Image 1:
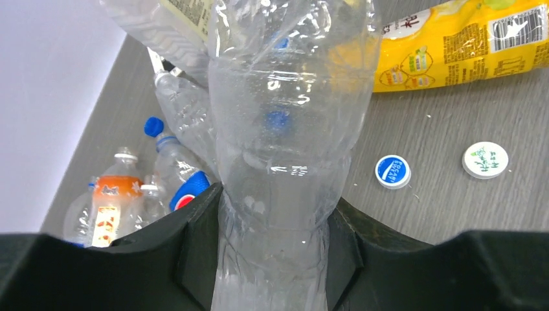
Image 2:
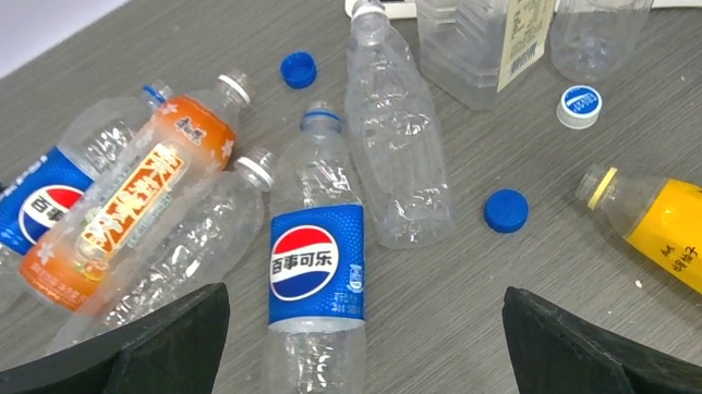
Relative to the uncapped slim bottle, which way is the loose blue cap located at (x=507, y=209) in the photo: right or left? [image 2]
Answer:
Right
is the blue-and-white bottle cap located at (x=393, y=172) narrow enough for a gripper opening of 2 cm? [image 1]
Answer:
No
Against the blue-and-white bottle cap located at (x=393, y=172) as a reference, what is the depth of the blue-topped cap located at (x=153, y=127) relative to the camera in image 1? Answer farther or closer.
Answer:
Farther
